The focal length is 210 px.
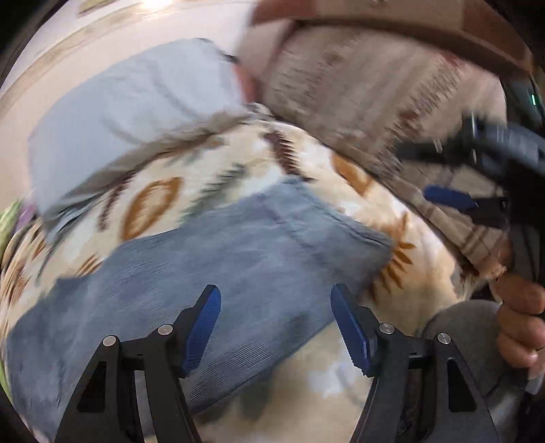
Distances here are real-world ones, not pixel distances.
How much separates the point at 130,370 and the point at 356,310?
0.109 meters

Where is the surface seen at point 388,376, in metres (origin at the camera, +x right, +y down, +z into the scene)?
(0.037, 0.050, 0.049)

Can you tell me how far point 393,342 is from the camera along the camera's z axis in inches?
2.55

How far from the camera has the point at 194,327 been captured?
7.9cm

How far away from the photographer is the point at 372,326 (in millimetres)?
77

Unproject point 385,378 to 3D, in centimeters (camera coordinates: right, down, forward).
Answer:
(3.6, 5.0, 4.8)

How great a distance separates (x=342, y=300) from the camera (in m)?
0.100

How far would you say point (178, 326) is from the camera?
0.253ft

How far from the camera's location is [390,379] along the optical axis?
47 mm

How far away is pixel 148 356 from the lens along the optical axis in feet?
0.180

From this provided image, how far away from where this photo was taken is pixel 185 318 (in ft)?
0.270

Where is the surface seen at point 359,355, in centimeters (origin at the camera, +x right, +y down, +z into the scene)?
(3.5, 5.4, 7.0)

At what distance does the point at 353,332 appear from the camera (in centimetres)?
8.0
